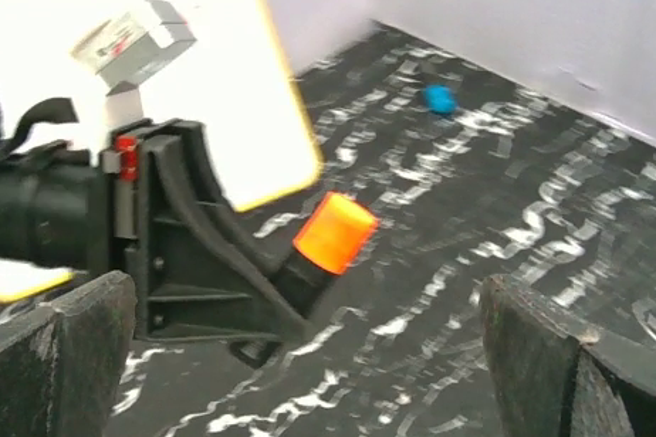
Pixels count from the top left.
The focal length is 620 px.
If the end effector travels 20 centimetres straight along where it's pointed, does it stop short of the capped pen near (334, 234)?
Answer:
No
